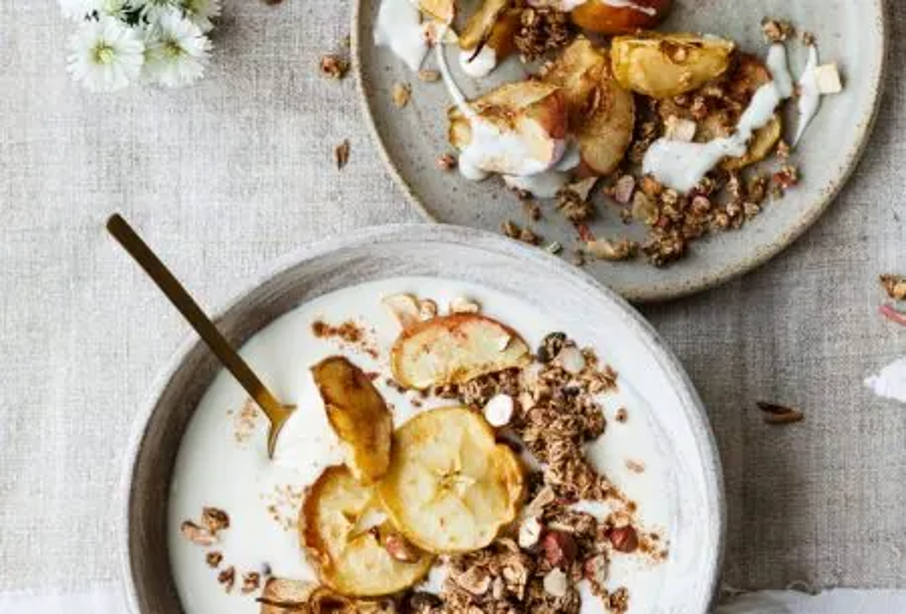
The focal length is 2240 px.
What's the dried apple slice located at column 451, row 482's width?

approx. 2.3 in

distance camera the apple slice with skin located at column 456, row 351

approx. 36.1 in

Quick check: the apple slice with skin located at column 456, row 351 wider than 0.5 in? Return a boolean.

true

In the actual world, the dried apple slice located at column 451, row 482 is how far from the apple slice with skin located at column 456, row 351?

approx. 2.1 in

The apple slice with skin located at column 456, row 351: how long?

approx. 2.2 in

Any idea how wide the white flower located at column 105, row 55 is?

approx. 1.3 in

